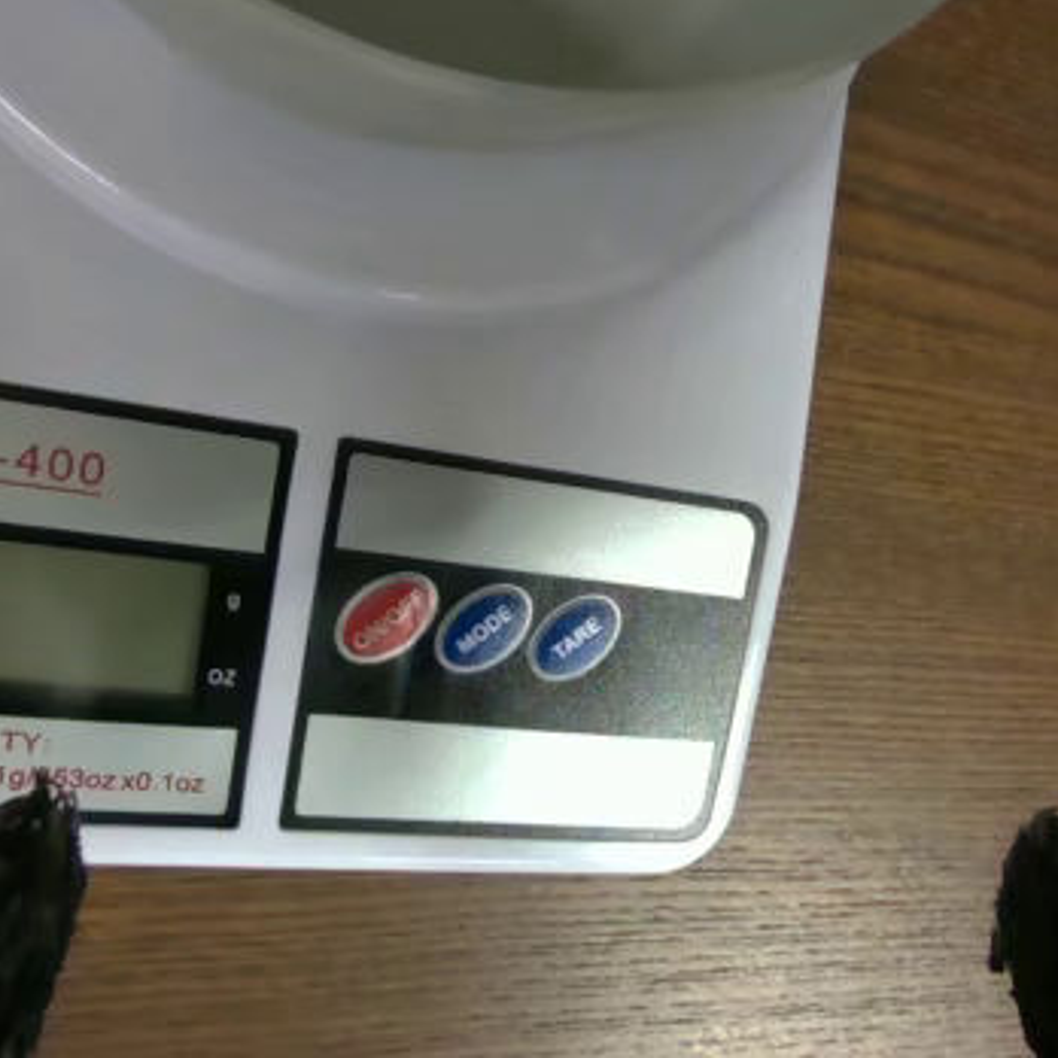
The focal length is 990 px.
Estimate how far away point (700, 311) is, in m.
0.152
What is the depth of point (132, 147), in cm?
11.2
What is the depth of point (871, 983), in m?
0.191
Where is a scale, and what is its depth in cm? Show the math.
Location: (153, 497)
Endpoints: (162, 861), (246, 103)
Apparent size = sqrt((246 - 162)^2 + (861 - 103)^2) = 763 px
Real size ≈ 9.9 cm
Distance = focal length * real size / apparent size = 990 * 9.9 / 763 = 12.8 cm
